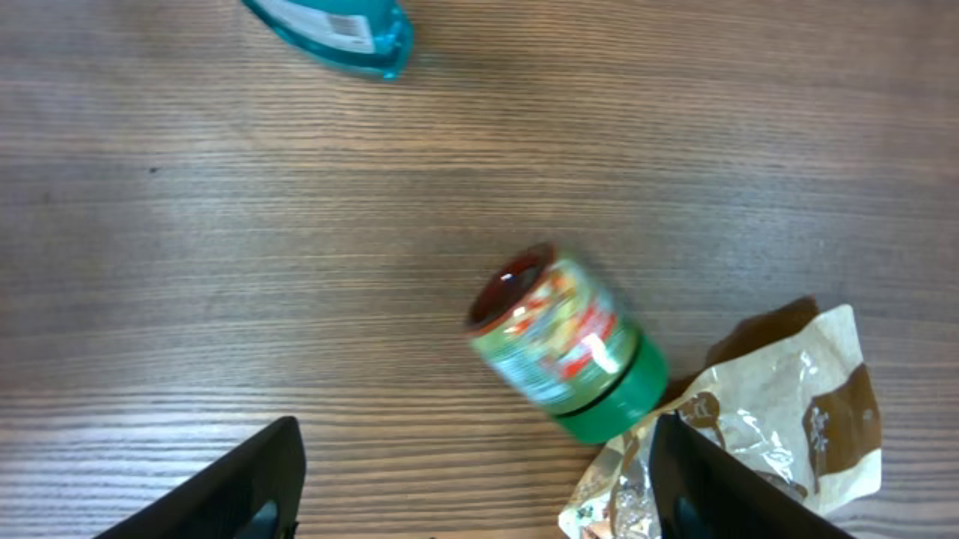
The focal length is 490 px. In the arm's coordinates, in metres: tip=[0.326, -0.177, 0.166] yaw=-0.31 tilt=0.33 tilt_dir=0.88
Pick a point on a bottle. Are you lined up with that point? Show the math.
Bottle: at (555, 334)
Spot straight below the gripper: (437, 283)
Gap right in the picture ≈ 0.049 m
Gap up in the picture ≈ -0.013 m
Picture right, in the arm's axes = (cos(yaw), sin(yaw)) = (cos(-0.31), sin(-0.31)) = (0.952, -0.305)
Picture up, in the arm's axes = (-sin(yaw), cos(yaw)) = (0.305, 0.952)
Move = gap right * picture right + gap up * picture up = 0.049 * (0.952, -0.305) + (-0.013) * (0.305, 0.952) = (0.043, -0.027) m
Goal = tip + move = (0.326, -0.177) + (0.043, -0.027) = (0.369, -0.204) m
Distance to move = sqrt(0.043^2 + (-0.027)^2) = 0.051 m
Lined up (within 0.02 m)? 0.051 >= 0.02, so no
